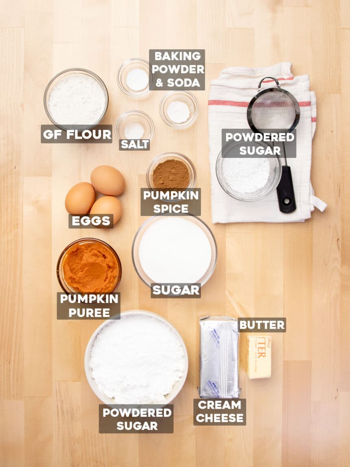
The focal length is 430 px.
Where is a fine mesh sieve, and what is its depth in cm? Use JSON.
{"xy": [278, 121], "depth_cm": 64.3}
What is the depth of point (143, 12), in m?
0.652
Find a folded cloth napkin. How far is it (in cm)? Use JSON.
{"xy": [236, 117], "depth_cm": 64.6}
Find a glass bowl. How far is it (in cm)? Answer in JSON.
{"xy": [123, 316], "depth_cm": 62.6}
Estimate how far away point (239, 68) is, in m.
0.645
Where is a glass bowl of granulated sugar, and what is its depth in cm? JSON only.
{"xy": [174, 251], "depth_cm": 62.3}
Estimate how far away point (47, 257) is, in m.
0.659
